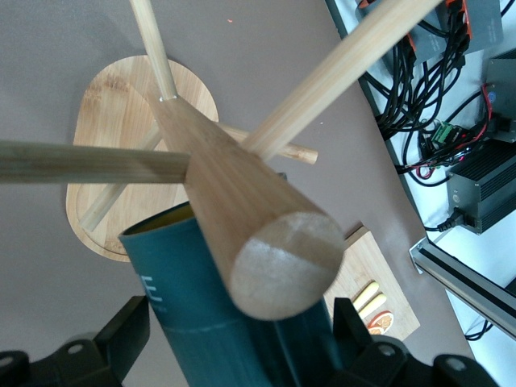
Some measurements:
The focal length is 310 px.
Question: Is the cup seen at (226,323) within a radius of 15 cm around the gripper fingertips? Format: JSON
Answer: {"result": true}

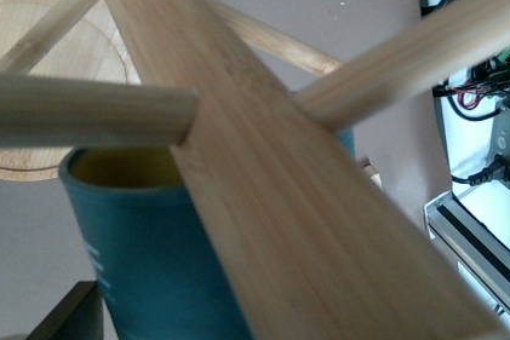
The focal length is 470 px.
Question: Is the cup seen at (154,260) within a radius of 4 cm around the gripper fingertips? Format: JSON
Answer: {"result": false}

